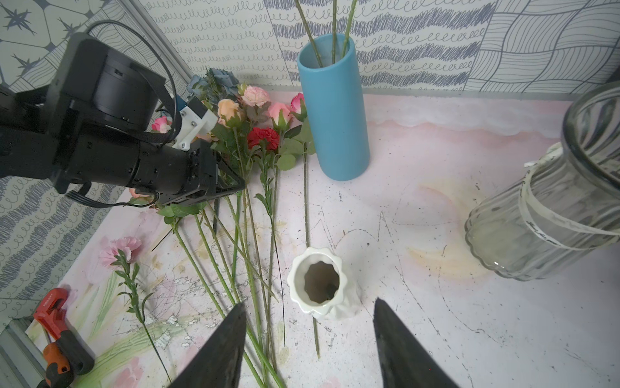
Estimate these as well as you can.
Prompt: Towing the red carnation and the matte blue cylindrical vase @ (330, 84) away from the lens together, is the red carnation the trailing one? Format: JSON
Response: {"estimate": "no"}

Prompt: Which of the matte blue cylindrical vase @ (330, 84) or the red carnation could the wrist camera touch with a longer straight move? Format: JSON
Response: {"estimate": "the red carnation"}

